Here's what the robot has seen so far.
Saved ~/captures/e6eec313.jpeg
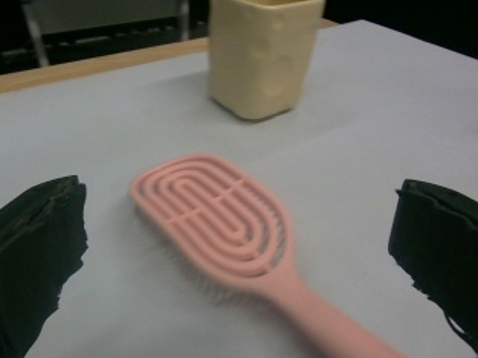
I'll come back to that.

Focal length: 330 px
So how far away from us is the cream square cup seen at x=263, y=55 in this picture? The z-distance from the camera to the cream square cup seen at x=263, y=55 is 0.292 m.
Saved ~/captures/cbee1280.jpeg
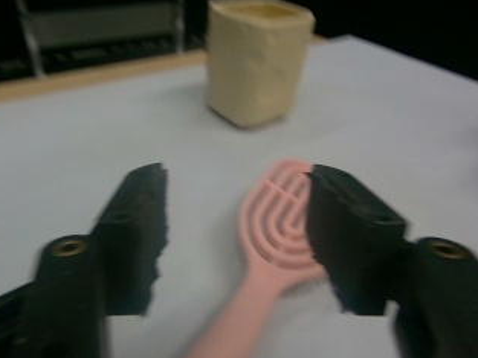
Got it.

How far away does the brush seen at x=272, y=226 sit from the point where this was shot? The camera's distance to the brush seen at x=272, y=226 comes out to 0.217 m.
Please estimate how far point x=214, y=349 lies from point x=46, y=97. Taking depth into account, point x=214, y=349 and point x=46, y=97 are 0.357 m apart.
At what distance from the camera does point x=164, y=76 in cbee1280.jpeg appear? Relative to the camera, point x=164, y=76 in cbee1280.jpeg sits at a depth of 0.451 m.
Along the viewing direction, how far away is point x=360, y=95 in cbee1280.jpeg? The depth of point x=360, y=95 in cbee1280.jpeg is 0.466 m.
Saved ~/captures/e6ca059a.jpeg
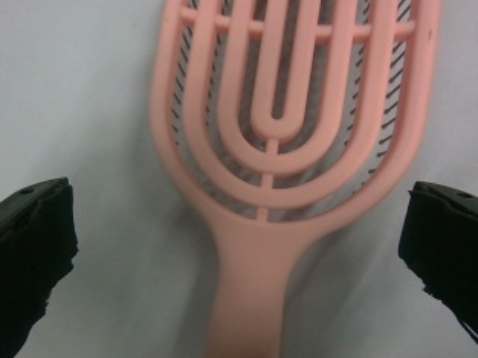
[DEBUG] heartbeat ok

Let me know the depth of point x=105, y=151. Point x=105, y=151 lies at roughly 0.129 m from the camera.
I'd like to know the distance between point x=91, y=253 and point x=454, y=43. The vector from point x=91, y=253 to point x=454, y=43 has a length of 0.155 m.
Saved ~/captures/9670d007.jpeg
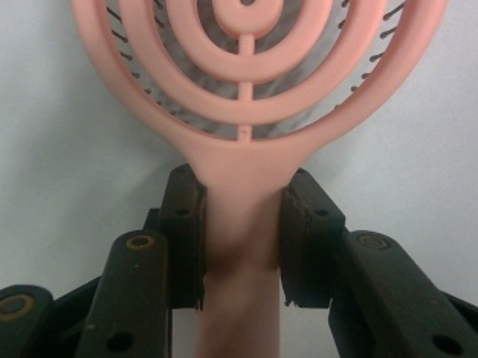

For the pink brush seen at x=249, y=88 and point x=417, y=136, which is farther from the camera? Between the pink brush seen at x=249, y=88 and point x=417, y=136, the greater distance from the camera belongs to point x=417, y=136.
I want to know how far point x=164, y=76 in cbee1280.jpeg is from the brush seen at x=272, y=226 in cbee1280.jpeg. distance from point x=164, y=76 in cbee1280.jpeg to the brush seen at x=272, y=226 in cbee1280.jpeg is roughly 0.317 m
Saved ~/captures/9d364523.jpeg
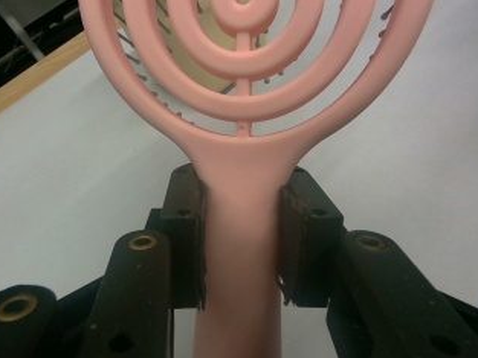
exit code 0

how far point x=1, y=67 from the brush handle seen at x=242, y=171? The vector from point x=1, y=67 to the brush handle seen at x=242, y=171 has a length of 1.741 m.
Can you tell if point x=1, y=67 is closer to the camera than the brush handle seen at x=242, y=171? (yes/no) No.
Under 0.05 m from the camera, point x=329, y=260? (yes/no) No.
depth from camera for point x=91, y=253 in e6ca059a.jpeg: Measured from the camera, point x=91, y=253 in e6ca059a.jpeg is 0.126 m away.
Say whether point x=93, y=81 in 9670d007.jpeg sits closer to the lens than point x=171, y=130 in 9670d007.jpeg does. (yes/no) No.
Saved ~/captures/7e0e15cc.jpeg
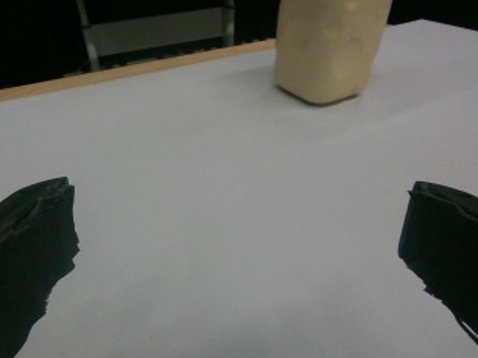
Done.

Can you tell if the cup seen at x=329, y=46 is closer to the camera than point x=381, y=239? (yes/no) No.
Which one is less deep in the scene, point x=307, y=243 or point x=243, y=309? Comparing point x=307, y=243 and point x=243, y=309, the smaller distance from the camera belongs to point x=243, y=309.
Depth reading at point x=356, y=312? Looking through the camera, point x=356, y=312 is about 0.174 m away.
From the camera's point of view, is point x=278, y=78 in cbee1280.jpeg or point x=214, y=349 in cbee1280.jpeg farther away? Comparing point x=278, y=78 in cbee1280.jpeg and point x=214, y=349 in cbee1280.jpeg, the more distant object is point x=278, y=78 in cbee1280.jpeg.
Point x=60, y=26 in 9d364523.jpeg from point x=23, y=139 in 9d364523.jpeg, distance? The vector from point x=60, y=26 in 9d364523.jpeg to point x=23, y=139 in 9d364523.jpeg has a length of 1.724 m.
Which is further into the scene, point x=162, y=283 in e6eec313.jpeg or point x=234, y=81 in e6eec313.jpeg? For point x=162, y=283 in e6eec313.jpeg versus point x=234, y=81 in e6eec313.jpeg, the deeper object is point x=234, y=81 in e6eec313.jpeg.
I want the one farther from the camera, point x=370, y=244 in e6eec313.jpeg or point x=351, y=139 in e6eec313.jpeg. Of point x=370, y=244 in e6eec313.jpeg and point x=351, y=139 in e6eec313.jpeg, the more remote from the camera is point x=351, y=139 in e6eec313.jpeg.
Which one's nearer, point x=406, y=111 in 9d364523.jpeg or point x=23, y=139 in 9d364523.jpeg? In the comparison between point x=406, y=111 in 9d364523.jpeg and point x=23, y=139 in 9d364523.jpeg, the closer to the camera is point x=406, y=111 in 9d364523.jpeg.
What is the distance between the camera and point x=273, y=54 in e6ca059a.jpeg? Point x=273, y=54 in e6ca059a.jpeg appears at a camera distance of 0.095 m.
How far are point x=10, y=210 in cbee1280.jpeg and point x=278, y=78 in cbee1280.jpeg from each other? Point x=10, y=210 in cbee1280.jpeg and point x=278, y=78 in cbee1280.jpeg sit about 0.269 m from each other.
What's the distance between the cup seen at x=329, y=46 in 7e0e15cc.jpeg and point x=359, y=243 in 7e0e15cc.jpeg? distance from the cup seen at x=329, y=46 in 7e0e15cc.jpeg to point x=359, y=243 in 7e0e15cc.jpeg is roughly 0.191 m
